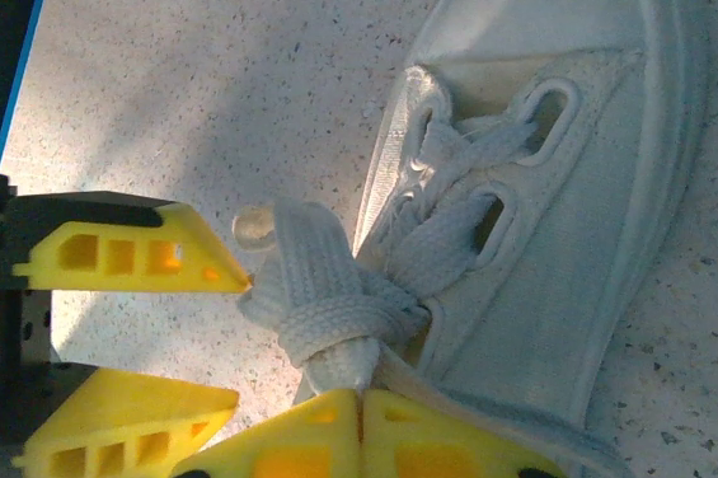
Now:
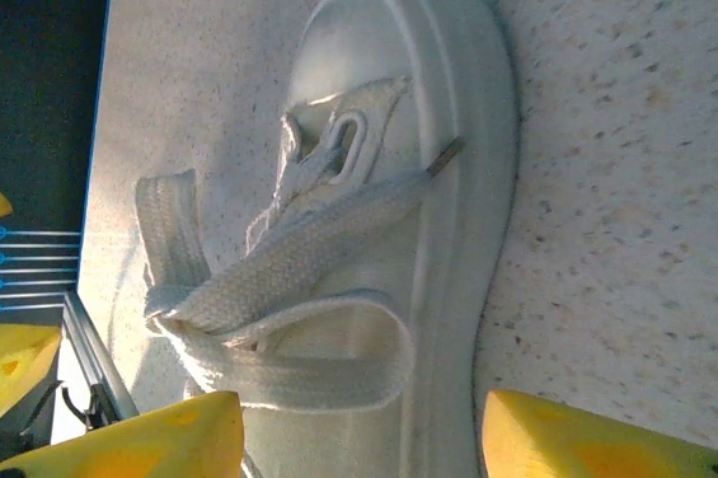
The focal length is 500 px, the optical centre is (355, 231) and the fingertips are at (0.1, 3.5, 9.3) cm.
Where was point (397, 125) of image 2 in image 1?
[617, 107]
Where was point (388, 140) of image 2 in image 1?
[603, 123]
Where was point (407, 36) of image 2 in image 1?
[645, 2]
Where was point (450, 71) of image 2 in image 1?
[682, 55]
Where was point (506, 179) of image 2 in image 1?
[680, 190]
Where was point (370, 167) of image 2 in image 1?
[579, 152]
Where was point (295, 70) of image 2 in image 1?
[448, 12]
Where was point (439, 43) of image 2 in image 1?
[676, 19]
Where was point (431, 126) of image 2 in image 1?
[657, 116]
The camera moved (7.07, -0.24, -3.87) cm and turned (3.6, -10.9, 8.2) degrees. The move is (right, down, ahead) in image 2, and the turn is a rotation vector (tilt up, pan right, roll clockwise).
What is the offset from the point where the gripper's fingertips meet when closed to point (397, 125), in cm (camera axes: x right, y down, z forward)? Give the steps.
In image 1: (617, 107)
Lens distortion: small
With the camera's turn undone = (617, 107) rotated by (-3.6, 10.9, -8.2) degrees = (725, 79)
Parallax in x = 725 − 397 = 328 px
Pixels from centre = 725 − 355 = 370 px
Depth = (focal length × move right − pixels from centre × move ahead) ÷ parallax = (500 × 7.07 − 370 × (-3.87)) ÷ 328 = (3535 − (-1431.9)) ÷ 328 = 4966.9 ÷ 328 = 15.1 cm
Right of the camera = (x − centre x) × depth ÷ focal length = (397 − 355) × 15.1 ÷ 500 = 1.3 cm
Down from the camera = (y − centre y) × depth ÷ focal length = (125 − 231) × 15.1 ÷ 500 = -3.2 cm
Offset = (right, down, depth) − fingertips = (1.3, -3.2, 15.1) − (0.1, 3.5, 9.3) = (1.2, -6.7, 5.8) cm
Is that point where the fingertips would close? no
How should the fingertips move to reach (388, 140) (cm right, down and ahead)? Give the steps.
In image 1: (603, 123)
Lens distortion: small
With the camera's turn undone = (603, 123) rotated by (-3.6, 10.9, -8.2) degrees = (712, 100)
Parallax in x = 712 − 388 = 324 px
Pixels from centre = 712 − 355 = 357 px
Depth = (focal length × move right − pixels from centre × move ahead) ÷ parallax = (500 × 7.07 − 357 × (-3.87)) ÷ 324 = (3535 − (-1381.59)) ÷ 324 = 4916.59 ÷ 324 = 15.2 cm
Right of the camera = (x − centre x) × depth ÷ focal length = (388 − 355) × 15.2 ÷ 500 = 1.0 cm
Down from the camera = (y − centre y) × depth ÷ focal length = (140 − 231) × 15.2 ÷ 500 = -2.8 cm
Offset = (right, down, depth) − fingertips = (1.0, -2.8, 15.2) − (0.1, 3.5, 9.3) = (0.9, -6.3, 5.9) cm
Is that point where the fingertips would close? no
